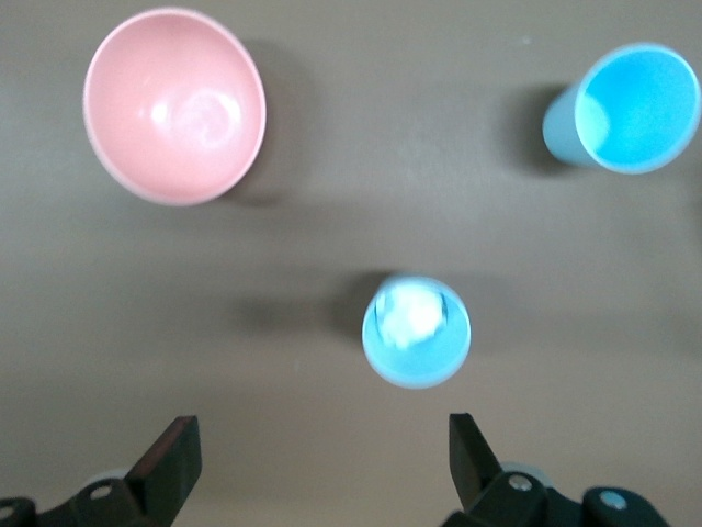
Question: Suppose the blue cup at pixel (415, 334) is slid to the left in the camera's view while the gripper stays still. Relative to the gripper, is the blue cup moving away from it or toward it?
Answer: Toward it.

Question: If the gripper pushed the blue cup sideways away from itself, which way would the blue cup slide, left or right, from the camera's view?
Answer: Right.

